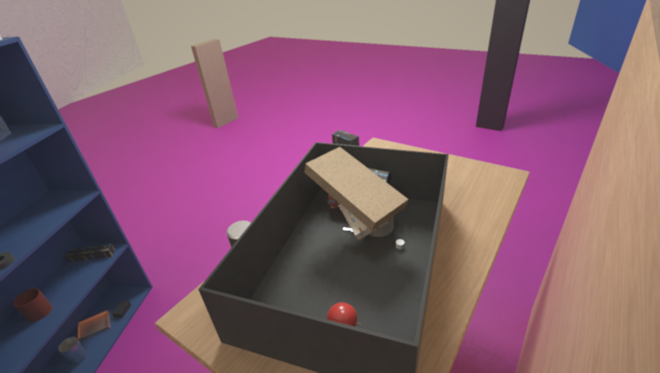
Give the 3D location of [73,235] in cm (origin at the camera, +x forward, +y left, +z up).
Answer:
(155.8, 111.5, -21.2)

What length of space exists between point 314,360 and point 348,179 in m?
0.43

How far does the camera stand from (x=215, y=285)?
2.314 ft

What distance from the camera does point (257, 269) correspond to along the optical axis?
85.6 centimetres

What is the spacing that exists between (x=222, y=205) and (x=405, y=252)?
159.7 cm

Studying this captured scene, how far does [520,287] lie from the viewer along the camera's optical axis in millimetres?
1569

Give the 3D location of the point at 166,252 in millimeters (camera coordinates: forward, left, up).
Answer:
(1946, 890, -357)

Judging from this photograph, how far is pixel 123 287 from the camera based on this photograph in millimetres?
1744

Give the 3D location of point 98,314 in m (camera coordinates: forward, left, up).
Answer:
(1.598, 1.033, -0.571)

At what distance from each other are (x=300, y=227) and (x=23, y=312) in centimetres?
103.0

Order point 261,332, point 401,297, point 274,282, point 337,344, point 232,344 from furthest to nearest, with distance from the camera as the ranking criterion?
1. point 274,282
2. point 401,297
3. point 232,344
4. point 261,332
5. point 337,344

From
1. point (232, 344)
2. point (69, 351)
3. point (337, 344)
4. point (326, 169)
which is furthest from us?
point (69, 351)

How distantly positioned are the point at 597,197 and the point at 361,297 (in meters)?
0.50

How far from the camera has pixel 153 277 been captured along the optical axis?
1795 mm

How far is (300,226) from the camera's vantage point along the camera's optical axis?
1048mm

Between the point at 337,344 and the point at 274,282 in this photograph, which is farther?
the point at 274,282

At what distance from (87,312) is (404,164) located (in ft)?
5.18

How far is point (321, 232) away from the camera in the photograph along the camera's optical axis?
101.8cm

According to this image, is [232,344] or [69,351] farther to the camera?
[69,351]

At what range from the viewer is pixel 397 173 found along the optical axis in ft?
3.54

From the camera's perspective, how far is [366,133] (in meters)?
2.95

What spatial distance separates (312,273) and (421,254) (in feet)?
0.93

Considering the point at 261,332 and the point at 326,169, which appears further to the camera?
the point at 326,169
